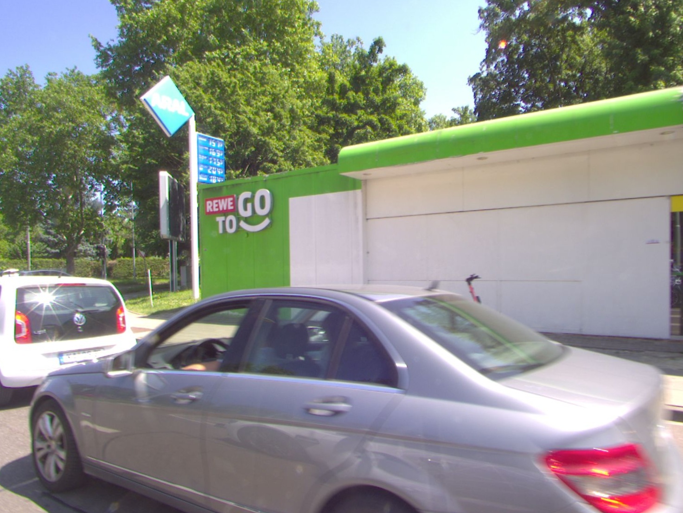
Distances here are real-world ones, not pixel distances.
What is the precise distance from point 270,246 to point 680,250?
30.5 feet

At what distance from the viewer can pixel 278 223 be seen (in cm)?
1239

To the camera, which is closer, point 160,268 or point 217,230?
point 217,230

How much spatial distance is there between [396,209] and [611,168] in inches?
175

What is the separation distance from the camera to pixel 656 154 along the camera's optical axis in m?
7.48

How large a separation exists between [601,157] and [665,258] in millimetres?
2032

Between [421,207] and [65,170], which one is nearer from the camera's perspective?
[421,207]

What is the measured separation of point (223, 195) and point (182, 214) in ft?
36.8

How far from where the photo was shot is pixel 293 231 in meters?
12.1

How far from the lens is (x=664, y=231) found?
24.4ft

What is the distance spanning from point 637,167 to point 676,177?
2.03ft

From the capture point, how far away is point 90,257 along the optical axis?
206ft

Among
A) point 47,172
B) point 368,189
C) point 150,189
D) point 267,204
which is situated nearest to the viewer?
point 368,189

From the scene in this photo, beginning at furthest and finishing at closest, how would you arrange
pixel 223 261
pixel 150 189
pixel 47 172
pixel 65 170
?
1. pixel 65 170
2. pixel 47 172
3. pixel 150 189
4. pixel 223 261

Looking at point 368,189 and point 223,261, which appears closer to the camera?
point 368,189

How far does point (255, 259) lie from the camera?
12.9 metres

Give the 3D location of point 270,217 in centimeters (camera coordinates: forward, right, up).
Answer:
(1254, -190, 101)

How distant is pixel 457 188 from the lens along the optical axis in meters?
9.61

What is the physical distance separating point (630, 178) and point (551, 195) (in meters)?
1.35

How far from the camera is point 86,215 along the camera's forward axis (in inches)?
1776

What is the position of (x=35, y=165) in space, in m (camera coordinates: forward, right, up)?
(39.95, -25.04, 7.13)

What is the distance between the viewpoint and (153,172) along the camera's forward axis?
84.2 ft

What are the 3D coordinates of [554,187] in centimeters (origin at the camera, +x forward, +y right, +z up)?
(848, 409, 128)
